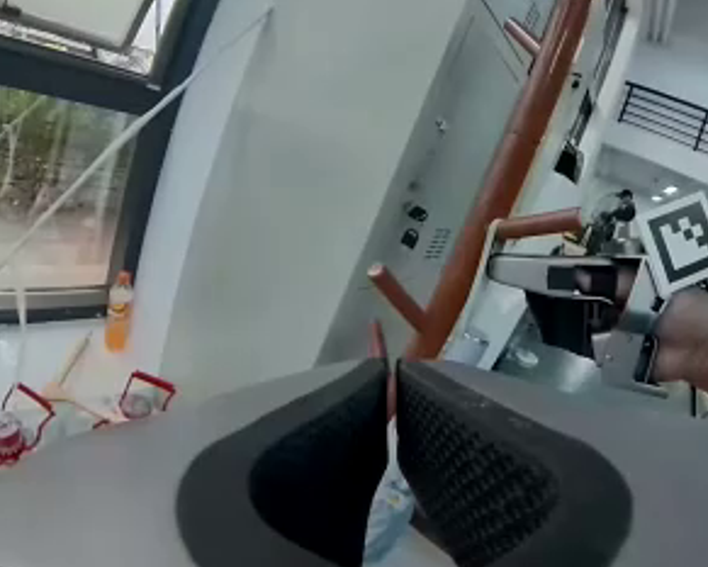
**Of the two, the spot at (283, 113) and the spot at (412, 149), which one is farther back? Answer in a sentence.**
The spot at (283, 113) is the more distant one.

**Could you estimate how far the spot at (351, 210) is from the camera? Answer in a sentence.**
It's 508 mm away.

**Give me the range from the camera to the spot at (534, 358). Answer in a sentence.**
The camera is 2189 mm from the spot at (534, 358).

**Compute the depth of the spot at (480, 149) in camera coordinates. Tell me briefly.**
614 mm, roughly.

